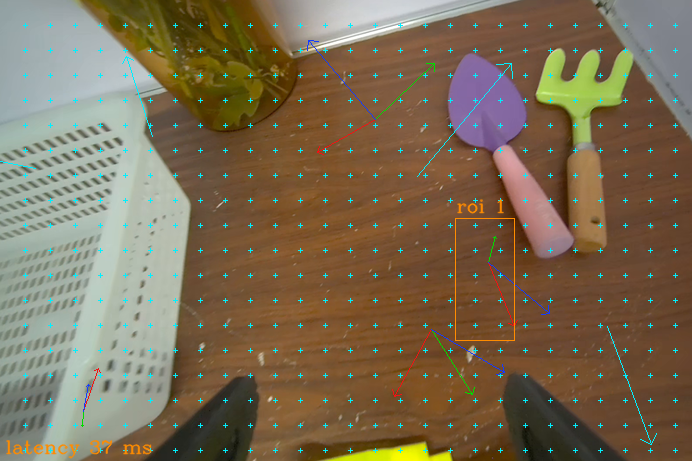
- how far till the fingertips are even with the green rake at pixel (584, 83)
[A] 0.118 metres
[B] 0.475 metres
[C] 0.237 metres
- C
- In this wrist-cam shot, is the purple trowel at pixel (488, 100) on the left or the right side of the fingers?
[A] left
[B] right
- B
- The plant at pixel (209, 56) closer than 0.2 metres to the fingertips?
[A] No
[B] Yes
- A
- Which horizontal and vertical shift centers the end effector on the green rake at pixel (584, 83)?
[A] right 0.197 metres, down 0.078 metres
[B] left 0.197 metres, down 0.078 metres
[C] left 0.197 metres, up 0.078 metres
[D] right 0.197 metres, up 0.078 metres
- D
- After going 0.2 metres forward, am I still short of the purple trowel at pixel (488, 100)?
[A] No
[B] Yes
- B
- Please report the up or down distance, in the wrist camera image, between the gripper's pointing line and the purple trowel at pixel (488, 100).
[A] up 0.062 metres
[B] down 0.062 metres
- A
